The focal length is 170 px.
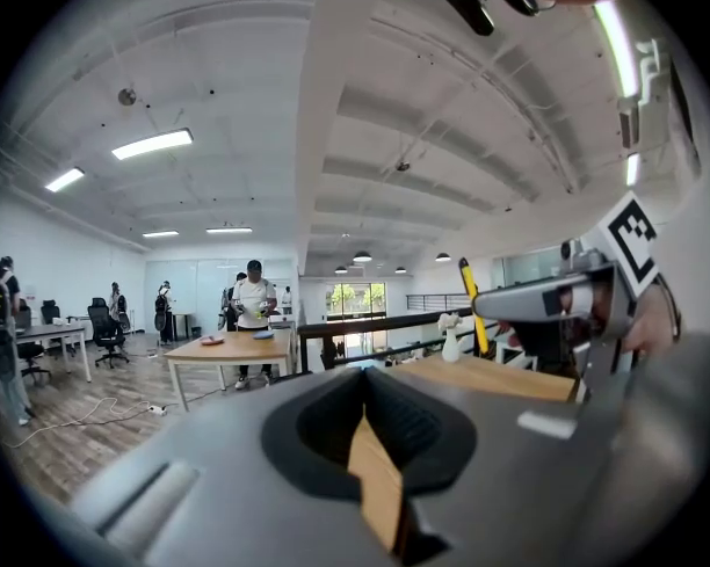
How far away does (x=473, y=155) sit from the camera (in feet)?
8.188

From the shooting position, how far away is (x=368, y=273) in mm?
6731

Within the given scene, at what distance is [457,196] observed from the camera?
13.599 feet

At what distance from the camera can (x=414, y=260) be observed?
7.412 meters

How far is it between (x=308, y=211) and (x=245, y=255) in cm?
416.7

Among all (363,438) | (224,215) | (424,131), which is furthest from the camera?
(224,215)

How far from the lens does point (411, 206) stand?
4.925 meters

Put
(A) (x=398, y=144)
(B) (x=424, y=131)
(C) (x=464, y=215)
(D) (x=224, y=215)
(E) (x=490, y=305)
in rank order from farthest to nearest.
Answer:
(C) (x=464, y=215) > (D) (x=224, y=215) > (A) (x=398, y=144) > (B) (x=424, y=131) > (E) (x=490, y=305)

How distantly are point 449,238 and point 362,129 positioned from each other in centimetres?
558.3

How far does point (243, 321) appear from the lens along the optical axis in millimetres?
2003

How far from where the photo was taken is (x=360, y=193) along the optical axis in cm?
420.7

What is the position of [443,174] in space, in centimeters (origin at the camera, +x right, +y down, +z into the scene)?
(202.4, -250.0, 333.9)

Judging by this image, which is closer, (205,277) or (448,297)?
(205,277)

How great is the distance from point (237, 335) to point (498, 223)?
739.5 cm

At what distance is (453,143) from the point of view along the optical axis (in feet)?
7.652

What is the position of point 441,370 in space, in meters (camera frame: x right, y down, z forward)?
(0.477, 0.487, 0.856)

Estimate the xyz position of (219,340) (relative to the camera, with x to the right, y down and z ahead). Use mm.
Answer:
(-1276, 542, 1384)

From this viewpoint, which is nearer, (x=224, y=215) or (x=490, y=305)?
(x=490, y=305)

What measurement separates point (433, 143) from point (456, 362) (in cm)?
312.3

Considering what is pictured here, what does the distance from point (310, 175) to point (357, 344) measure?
795.8cm

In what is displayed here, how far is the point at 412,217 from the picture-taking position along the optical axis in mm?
5255

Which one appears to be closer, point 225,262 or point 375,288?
point 225,262

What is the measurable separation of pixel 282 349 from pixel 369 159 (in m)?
3.563
